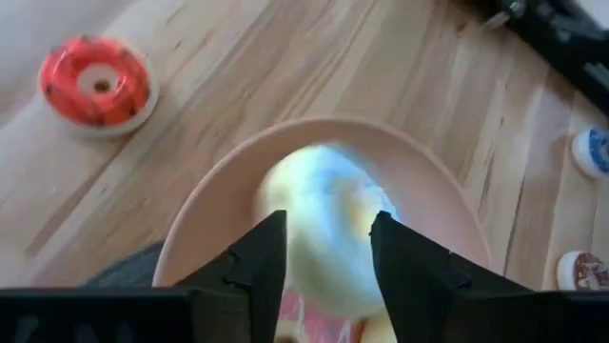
1. the white donut located at column 327, row 219 further from lens than pixel column 157, row 124
(A) No
(B) Yes
(A)
2. Find the distance between the tiny red donut located at column 95, row 81 and the camera.
(A) 0.21 m
(B) 0.14 m
(B)
3. For pixel column 524, row 81 and pixel column 281, row 146, which is farther from the camera?
(A) pixel column 281, row 146
(B) pixel column 524, row 81
(B)
